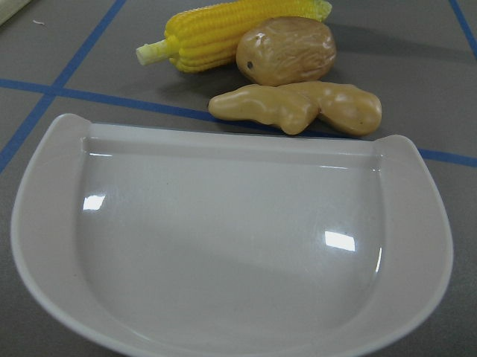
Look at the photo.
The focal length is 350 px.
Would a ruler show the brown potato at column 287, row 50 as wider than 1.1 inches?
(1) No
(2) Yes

(2)

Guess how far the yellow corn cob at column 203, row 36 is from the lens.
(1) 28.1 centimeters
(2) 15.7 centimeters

(1)

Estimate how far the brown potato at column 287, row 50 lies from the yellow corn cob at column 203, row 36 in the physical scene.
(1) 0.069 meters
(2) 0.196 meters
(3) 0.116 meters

(1)

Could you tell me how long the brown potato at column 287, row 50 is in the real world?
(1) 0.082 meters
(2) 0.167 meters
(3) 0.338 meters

(1)

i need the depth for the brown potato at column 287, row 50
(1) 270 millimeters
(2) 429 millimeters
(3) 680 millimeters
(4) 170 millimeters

(1)

